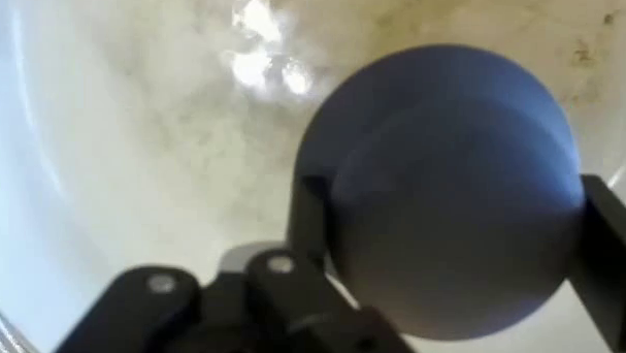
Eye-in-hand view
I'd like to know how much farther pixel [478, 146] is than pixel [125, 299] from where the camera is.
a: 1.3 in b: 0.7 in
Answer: a: 1.3 in
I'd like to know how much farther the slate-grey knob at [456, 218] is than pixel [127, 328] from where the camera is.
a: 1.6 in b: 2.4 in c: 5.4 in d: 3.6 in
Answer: a: 1.6 in
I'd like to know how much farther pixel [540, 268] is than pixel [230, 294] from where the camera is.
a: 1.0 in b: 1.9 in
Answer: a: 1.0 in
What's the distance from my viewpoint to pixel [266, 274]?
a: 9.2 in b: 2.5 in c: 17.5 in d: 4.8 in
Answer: d: 4.8 in
